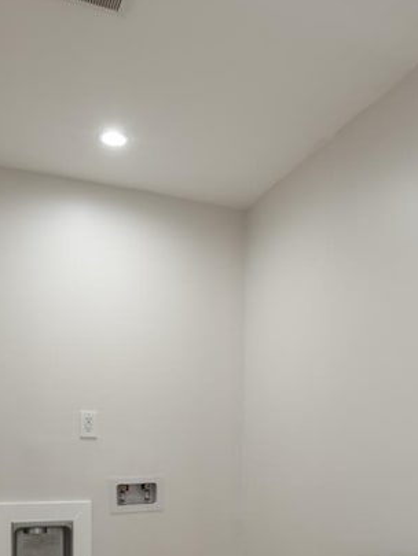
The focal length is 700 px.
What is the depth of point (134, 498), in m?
3.652
